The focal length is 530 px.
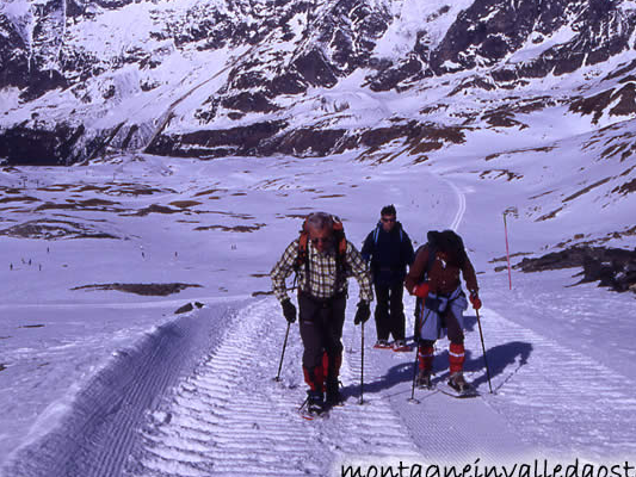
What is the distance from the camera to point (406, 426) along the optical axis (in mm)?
4860

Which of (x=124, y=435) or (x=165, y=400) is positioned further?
(x=165, y=400)

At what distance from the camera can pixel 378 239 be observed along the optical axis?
25.4ft

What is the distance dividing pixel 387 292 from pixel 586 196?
34.8 meters

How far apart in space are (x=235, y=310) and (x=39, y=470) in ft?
29.1

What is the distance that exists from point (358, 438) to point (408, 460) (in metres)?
0.59

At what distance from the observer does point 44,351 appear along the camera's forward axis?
288 inches

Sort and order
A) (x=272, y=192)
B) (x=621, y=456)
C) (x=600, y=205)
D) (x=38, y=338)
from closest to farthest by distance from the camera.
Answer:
(x=621, y=456)
(x=38, y=338)
(x=600, y=205)
(x=272, y=192)

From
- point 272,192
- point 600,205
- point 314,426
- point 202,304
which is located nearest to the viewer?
point 314,426

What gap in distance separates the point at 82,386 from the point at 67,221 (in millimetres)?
44434

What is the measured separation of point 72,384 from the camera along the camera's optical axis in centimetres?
535

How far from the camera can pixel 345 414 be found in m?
5.20

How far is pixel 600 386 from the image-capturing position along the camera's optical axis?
5752 mm

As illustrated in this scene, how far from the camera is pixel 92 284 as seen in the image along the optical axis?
2156 centimetres

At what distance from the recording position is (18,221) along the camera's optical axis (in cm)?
5057

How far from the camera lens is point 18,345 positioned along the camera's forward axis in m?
7.90

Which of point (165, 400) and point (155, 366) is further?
point (155, 366)

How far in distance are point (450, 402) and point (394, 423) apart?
2.95 ft

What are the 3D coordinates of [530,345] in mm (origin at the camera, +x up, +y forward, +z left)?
(-1625, 7984, -3233)

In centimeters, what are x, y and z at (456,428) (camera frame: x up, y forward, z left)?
(-172, 476, -125)

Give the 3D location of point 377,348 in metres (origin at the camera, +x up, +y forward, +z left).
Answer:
(-1.73, 8.29, -0.94)

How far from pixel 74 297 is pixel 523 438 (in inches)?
688
